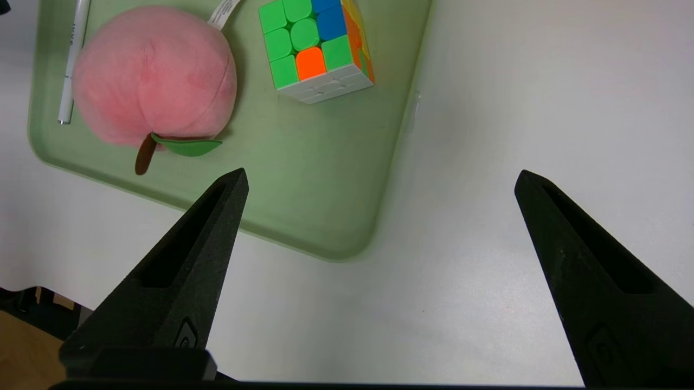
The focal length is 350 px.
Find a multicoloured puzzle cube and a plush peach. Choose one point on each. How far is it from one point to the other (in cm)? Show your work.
Multicoloured puzzle cube: pixel (319, 57), depth ≈ 21.5 cm
Plush peach: pixel (155, 68), depth ≈ 22.4 cm
Offset in the image plane ≈ 10.6 cm
Depth offset = 22.4 - 21.5 = 0.9 cm
Straight-line distance = √(offset in the image plane² + depth offset²) = √(10.6² + 0.9²) = 10.6 cm
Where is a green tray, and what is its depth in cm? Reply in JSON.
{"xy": [312, 149], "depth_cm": 28.1}
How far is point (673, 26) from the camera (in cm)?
21.1
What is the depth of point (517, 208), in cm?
24.2
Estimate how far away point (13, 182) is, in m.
0.387
